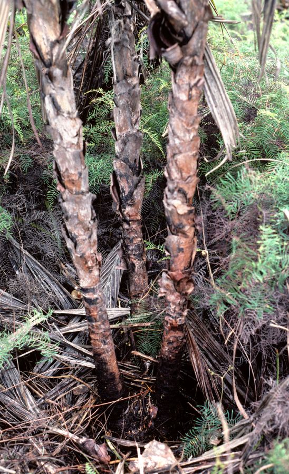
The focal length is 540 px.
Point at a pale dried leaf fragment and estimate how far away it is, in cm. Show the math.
Position in the image: (219, 103)
Endpoints: (206, 43), (231, 159)
Span in the image = √((231 − 206)² + (159 − 43)²) = 119 px
True span ≈ 32.0 cm
Distance = focal length × true span ÷ span in the image = 540 × 32.0 ÷ 119 = 145.2 cm
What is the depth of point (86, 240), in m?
1.50
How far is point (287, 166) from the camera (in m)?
1.62
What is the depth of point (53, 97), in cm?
134.3
